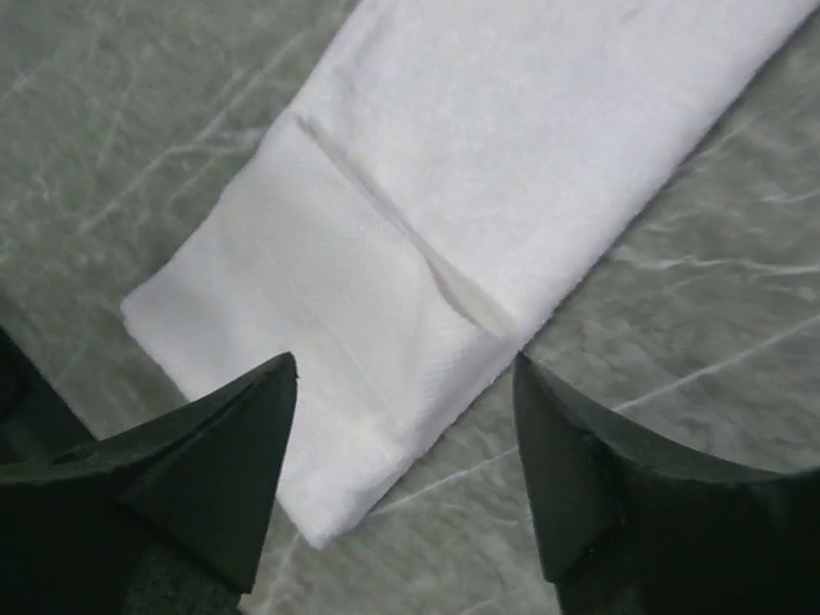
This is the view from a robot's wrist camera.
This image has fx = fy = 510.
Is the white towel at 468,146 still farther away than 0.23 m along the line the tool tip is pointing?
no

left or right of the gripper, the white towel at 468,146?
right

